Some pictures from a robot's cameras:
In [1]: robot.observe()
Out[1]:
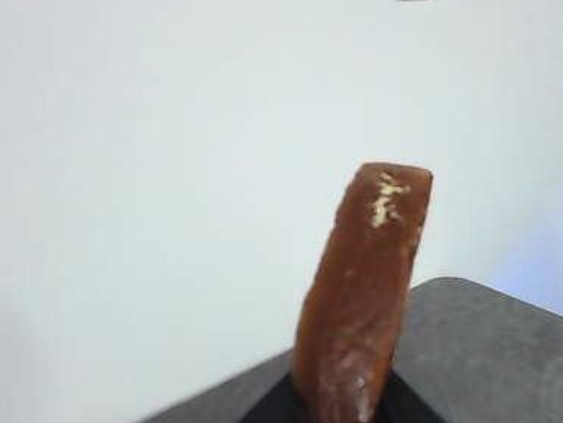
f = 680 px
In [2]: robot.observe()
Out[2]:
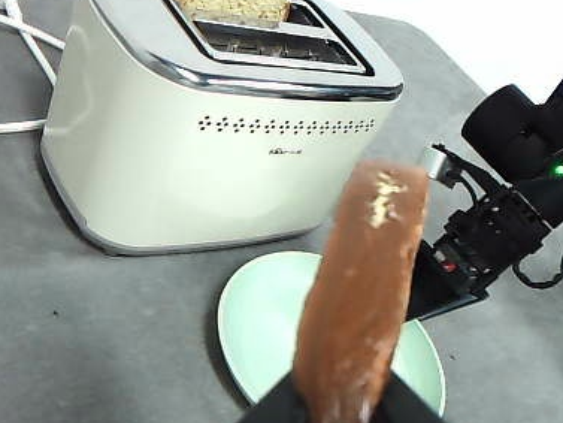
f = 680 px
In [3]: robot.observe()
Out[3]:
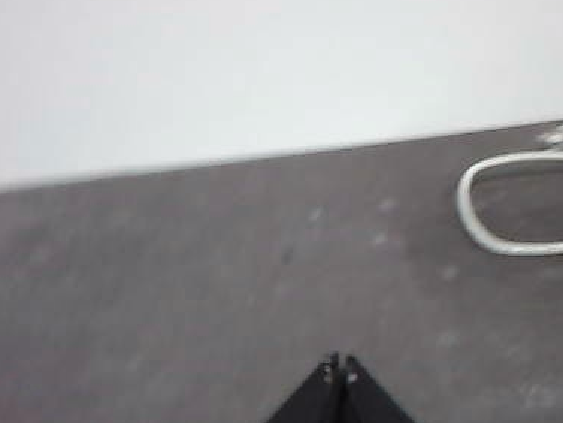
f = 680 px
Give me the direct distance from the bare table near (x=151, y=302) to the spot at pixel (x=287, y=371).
Approx. 0.143 metres.
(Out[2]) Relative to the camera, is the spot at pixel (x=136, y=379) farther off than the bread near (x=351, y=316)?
Yes.
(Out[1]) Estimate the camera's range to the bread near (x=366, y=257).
Approx. 0.108 metres.
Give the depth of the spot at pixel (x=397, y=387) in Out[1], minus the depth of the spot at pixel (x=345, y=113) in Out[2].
-0.407 metres.
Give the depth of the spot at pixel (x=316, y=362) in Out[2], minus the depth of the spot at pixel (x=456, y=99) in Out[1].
-0.985 metres.
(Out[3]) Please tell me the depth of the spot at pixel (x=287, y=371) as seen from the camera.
Approx. 0.394 metres.
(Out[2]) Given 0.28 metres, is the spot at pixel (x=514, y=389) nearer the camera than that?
No.
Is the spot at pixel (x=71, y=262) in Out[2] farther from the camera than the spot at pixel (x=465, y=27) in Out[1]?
No.
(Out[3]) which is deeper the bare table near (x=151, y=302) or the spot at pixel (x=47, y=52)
The spot at pixel (x=47, y=52).
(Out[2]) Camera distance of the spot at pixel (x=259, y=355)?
Approx. 0.514 metres.
